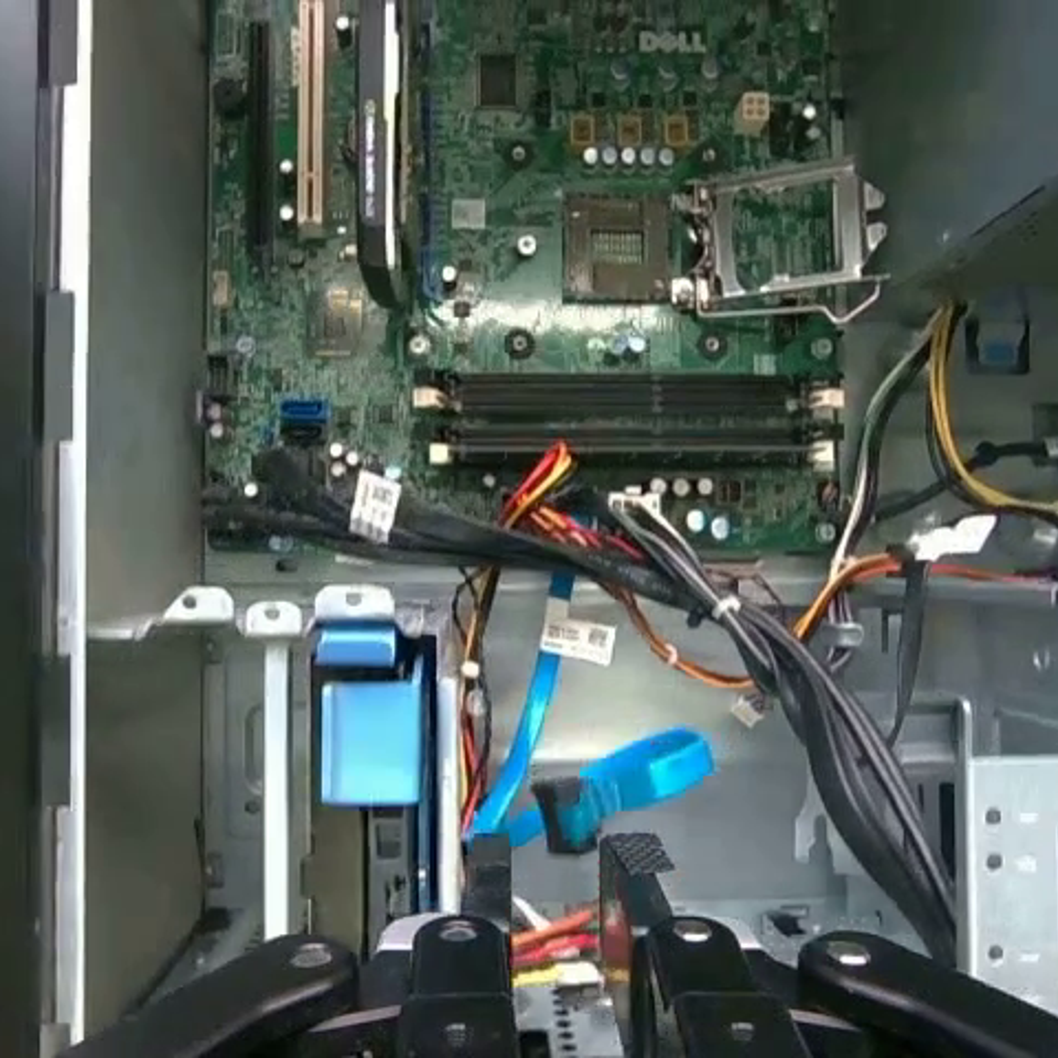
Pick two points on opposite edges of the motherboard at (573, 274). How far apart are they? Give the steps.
Real span ≈ 23.5 cm
Edge pixels: (210, 268), (836, 279)
Span in pixels = √((836 − 210)² + (279 − 268)²) = 626 px
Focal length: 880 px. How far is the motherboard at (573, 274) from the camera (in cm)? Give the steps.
Distance from the camera = focal length × real span / span in pixels = 880 × 23.5 / 626 = 33.0 cm
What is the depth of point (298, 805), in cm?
19.9
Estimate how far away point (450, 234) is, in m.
0.339
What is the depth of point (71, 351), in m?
0.183
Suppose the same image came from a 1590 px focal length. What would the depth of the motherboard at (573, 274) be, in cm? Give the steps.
Distance from the camera = focal length × real span / span in pixels = 1590 × 23.5 / 626 = 59.7 cm
